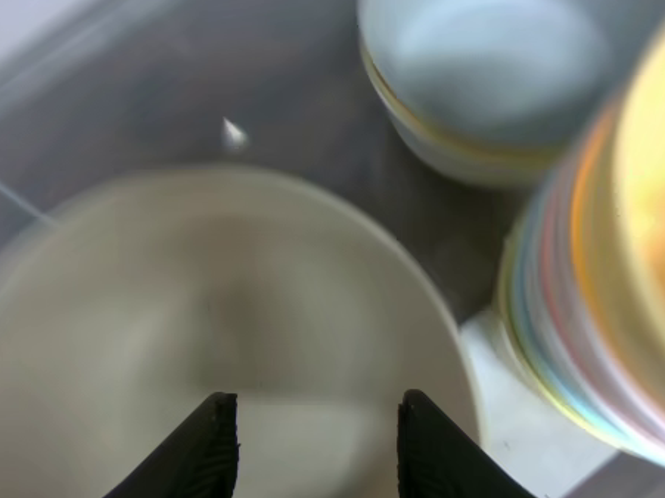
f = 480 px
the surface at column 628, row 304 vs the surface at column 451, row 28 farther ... surface at column 451, row 28
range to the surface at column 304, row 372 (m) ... 0.211
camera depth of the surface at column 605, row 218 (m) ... 0.071
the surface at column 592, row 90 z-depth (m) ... 0.202
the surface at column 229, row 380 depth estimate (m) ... 0.213
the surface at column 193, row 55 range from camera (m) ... 0.279
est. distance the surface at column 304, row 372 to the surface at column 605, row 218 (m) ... 0.160
